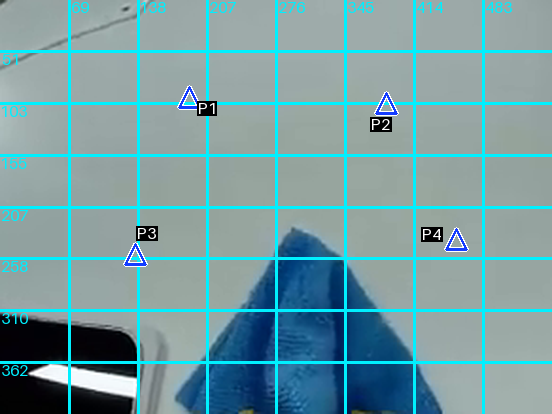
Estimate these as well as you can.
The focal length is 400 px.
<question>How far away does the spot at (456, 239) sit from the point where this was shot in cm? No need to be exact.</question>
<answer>Approximately 16 centimeters.</answer>
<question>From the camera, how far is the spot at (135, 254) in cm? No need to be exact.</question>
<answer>Approximately 19 centimeters.</answer>
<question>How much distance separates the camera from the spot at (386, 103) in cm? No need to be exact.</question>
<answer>Approximately 22 centimeters.</answer>
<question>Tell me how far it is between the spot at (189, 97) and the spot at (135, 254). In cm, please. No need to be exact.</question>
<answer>Approximately 12 centimeters.</answer>
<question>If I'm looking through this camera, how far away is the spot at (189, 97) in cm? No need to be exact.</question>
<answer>Approximately 26 centimeters.</answer>
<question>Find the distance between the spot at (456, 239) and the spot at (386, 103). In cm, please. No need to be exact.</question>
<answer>Approximately 9 centimeters.</answer>
